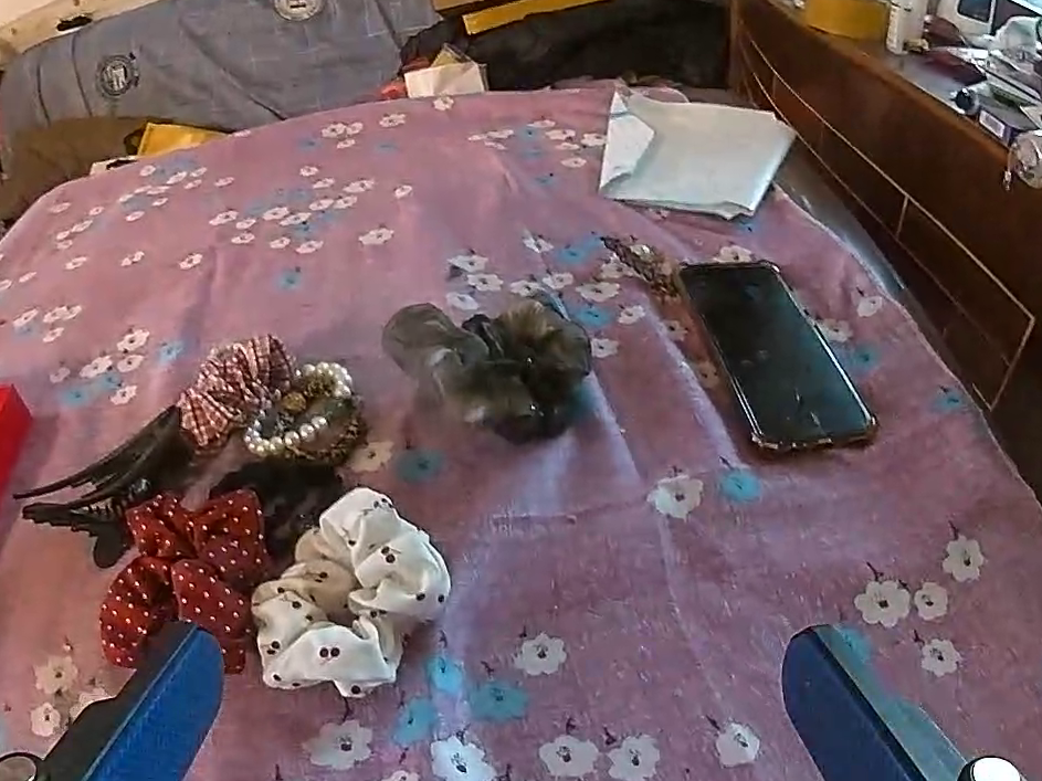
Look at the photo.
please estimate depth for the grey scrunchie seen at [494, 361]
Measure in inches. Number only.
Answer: 12.6
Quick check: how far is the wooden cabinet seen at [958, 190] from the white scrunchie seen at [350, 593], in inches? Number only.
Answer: 22.6
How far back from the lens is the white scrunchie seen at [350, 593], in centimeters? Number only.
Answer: 26.5
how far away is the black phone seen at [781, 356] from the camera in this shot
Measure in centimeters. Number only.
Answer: 36.1
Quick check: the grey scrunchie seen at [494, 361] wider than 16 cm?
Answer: No
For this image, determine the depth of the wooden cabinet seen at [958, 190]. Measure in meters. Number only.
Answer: 0.469
